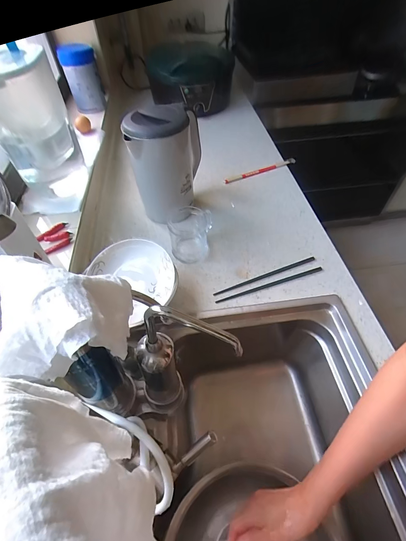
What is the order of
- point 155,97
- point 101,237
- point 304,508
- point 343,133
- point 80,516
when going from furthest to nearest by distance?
point 343,133, point 155,97, point 101,237, point 304,508, point 80,516

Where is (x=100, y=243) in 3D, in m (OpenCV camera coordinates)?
(-0.237, -0.062, 0.649)

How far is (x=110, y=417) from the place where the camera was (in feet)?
1.028

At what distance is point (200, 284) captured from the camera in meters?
0.584

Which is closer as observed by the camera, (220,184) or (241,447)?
(241,447)

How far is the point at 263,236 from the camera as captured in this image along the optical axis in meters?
0.670

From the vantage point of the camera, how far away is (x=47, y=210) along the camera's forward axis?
61.4cm

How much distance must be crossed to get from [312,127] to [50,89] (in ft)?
3.781

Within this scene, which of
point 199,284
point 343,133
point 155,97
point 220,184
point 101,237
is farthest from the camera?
point 343,133

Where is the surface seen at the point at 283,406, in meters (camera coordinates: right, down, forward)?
(0.182, 0.308, 0.635)

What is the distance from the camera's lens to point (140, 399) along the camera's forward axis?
41.6cm

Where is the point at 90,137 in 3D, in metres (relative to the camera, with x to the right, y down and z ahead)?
(-0.328, -0.389, 0.816)

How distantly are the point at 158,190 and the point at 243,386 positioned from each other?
49.2cm

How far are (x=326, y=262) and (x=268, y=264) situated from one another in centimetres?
12.6

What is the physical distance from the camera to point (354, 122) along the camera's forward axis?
4.730ft

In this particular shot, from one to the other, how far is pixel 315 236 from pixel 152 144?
16.62 inches

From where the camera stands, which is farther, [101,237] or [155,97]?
[155,97]

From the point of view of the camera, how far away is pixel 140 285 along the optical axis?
1.754 feet

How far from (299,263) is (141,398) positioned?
1.347 feet

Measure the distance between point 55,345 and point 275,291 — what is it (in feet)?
1.485

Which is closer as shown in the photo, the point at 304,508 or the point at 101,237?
the point at 304,508

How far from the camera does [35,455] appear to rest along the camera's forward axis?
86mm

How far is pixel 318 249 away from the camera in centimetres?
63.6
